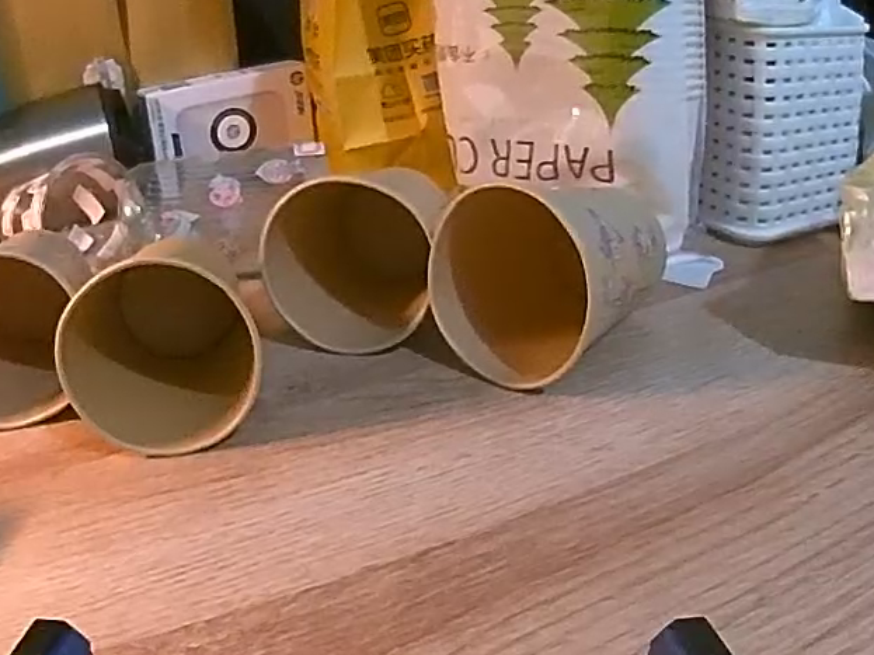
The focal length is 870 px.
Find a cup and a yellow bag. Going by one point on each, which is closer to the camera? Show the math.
Cup: at (159, 352), depth ≈ 33.9 cm
Yellow bag: at (369, 16), depth ≈ 46.8 cm
Compare the depths: 33.9 < 46.8
Answer: cup
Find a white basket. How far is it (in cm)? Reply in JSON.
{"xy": [783, 86], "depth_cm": 37.7}
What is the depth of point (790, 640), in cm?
20.1
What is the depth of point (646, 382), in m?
0.316
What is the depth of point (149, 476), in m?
0.291
